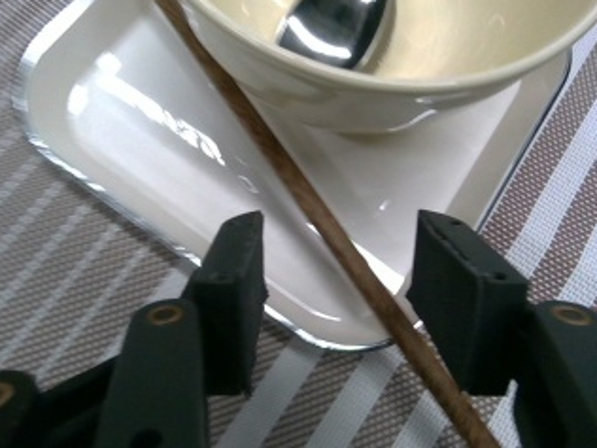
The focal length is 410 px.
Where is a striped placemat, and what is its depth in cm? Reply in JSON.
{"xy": [33, 271], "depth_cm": 13.5}
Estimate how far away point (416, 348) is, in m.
0.11
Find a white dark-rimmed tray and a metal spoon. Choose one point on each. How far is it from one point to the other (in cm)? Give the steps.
White dark-rimmed tray: pixel (129, 121), depth ≈ 14.7 cm
Metal spoon: pixel (335, 27), depth ≈ 12.6 cm
Gap across the image ≈ 7.6 cm
Depth gap = 14.7 - 12.6 = 2.1 cm
Straight-line distance = sqrt(gap across the image^2 + depth gap^2) = sqrt(7.6^2 + 2.1^2) = 7.9 cm
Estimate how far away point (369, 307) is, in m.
0.14
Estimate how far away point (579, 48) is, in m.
0.17
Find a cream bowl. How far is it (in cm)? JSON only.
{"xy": [469, 40], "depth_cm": 14.2}
